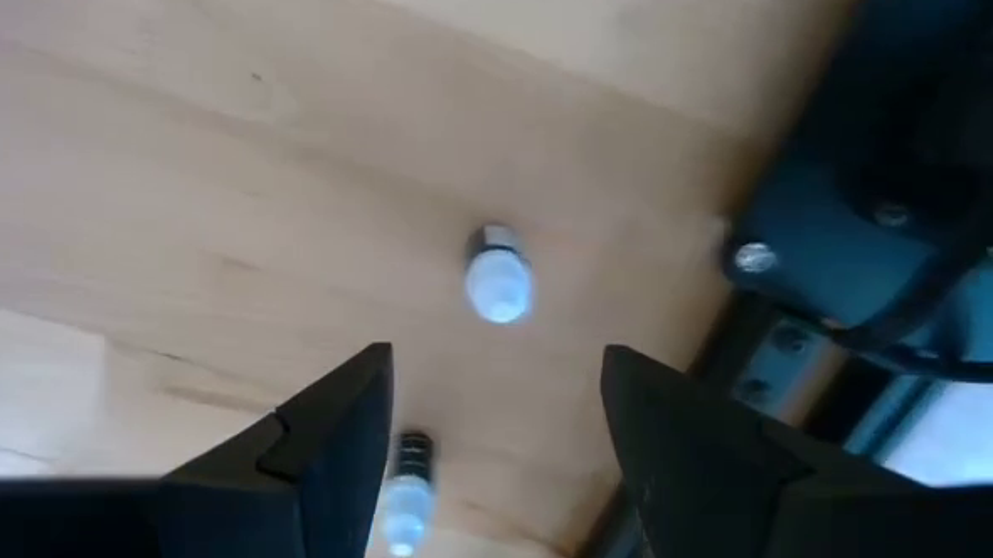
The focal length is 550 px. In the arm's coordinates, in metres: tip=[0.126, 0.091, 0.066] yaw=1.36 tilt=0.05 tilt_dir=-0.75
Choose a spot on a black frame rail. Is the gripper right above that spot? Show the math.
Black frame rail: pixel (736, 340)
Going straight down, the gripper lands at: (495, 274)
Offset right in the image ≈ 0.084 m
Offset up in the image ≈ -0.034 m
Image right, in the arm's axes = (cos(yaw), sin(yaw)) = (cos(1.36), sin(1.36)) = (0.209, 0.978)
Image up, in the arm's axes = (-sin(yaw), cos(yaw)) = (-0.978, 0.209)
Move = offset right × image right + offset up × image up = 0.084 × (0.209, 0.978) + (-0.034) × (-0.978, 0.209) = (0.051, 0.075) m
Target = tip + move = (0.126, 0.091) + (0.051, 0.075) = (0.177, 0.166) m
Distance to move = √(0.051² + 0.075²) = 0.091 m
Lined up (within 0.02 m)? 0.091 ≥ 0.02, so no
